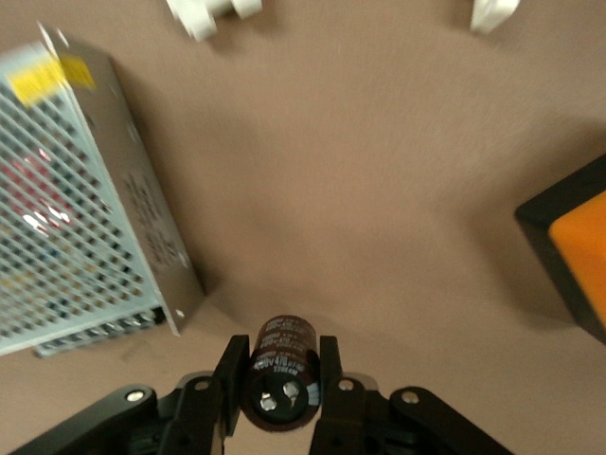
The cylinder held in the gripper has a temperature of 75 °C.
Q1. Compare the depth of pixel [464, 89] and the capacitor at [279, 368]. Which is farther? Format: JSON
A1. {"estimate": "pixel [464, 89]"}

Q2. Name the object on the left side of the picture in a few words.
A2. A metal power supply

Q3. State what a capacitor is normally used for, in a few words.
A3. Storing electrical charge

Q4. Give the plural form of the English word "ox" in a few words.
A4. The plural is "oxen"

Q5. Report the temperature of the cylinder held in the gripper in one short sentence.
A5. The cylinder's temperature is 75 °C.

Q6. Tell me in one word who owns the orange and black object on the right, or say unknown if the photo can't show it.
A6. Unknown

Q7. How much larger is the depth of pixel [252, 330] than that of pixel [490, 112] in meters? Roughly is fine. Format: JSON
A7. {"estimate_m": 0.03}

